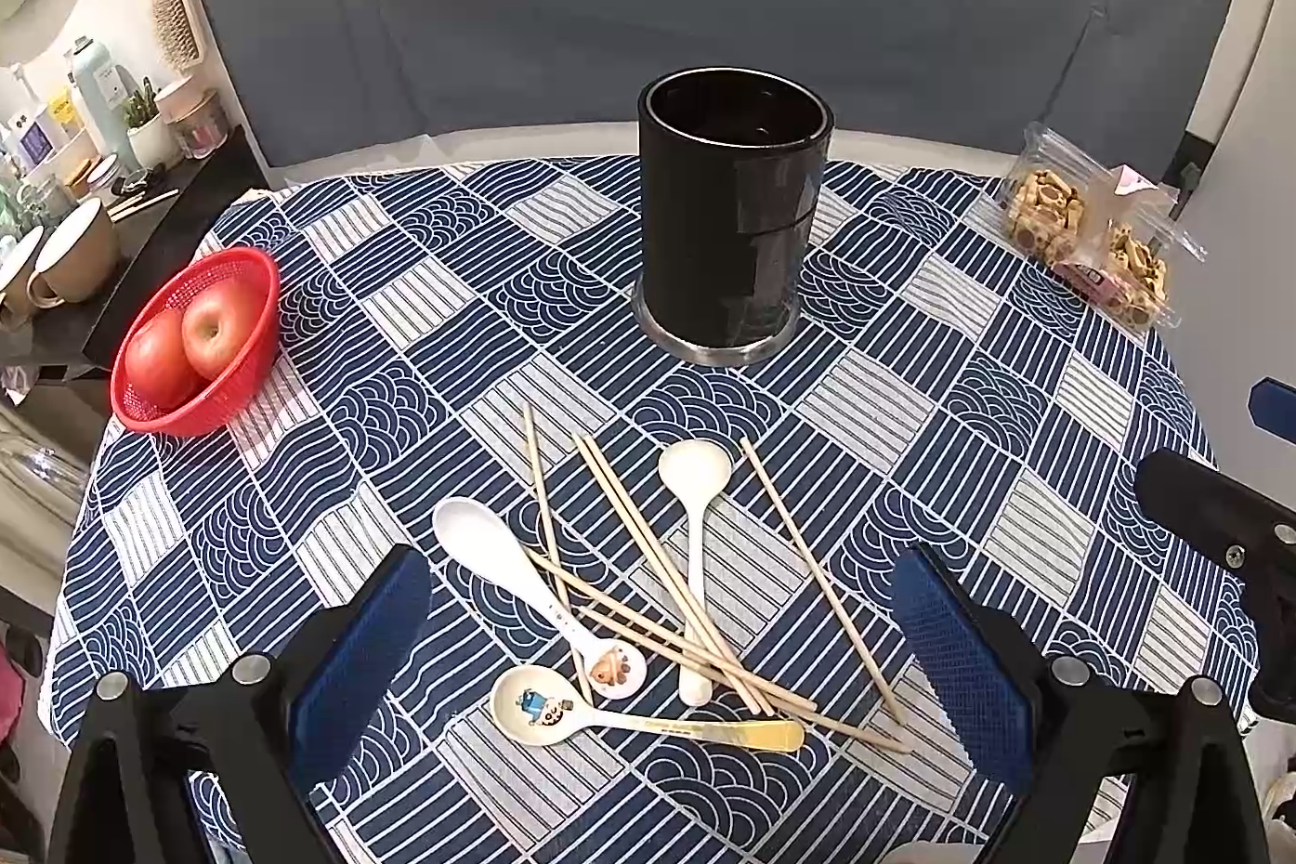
[INFO] required jaw opening for the tall black holder near (708, 155): 10 centimetres
[INFO] the glossy white ceramic spoon near (532, 704) → the red basket near (218, 402) length: 29 centimetres
